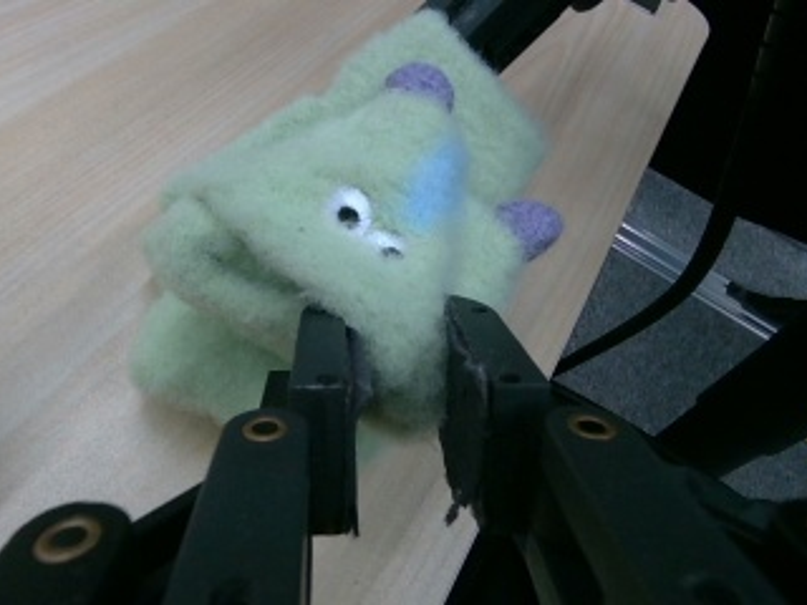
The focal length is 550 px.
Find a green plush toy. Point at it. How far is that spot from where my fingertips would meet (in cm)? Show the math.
Where the fingertips would meet: pixel (397, 339), depth: about 11.4 cm
Green plush toy: pixel (351, 215), depth: about 9.5 cm
Ahead = object depth - fingertip depth = 9.5 - 11.4 = -1.9 cm
Right of the fingertips: about -0.9 cm
Down from the fingertips: about -2.3 cm
Distance = sqrt(ahead^2 + right^2 + down^2) = sqrt((-1.9)^2 + (-0.9)^2 + (-2.3)^2) = 3.1 cm
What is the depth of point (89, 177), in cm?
17.3
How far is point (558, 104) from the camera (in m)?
0.250
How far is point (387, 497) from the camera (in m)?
0.145
